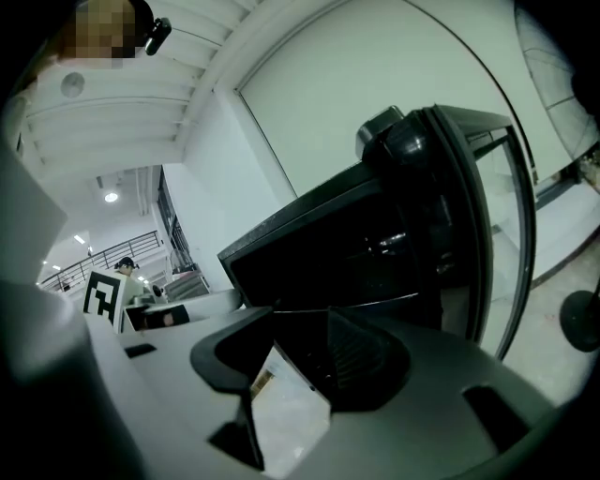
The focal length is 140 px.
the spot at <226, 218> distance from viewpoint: 1.35 m
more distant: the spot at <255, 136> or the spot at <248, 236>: the spot at <255, 136>
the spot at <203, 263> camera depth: 2.12 m
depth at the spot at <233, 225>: 1.31 m
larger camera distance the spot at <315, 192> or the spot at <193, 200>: the spot at <193, 200>
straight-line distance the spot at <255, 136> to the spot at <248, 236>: 1.15 m
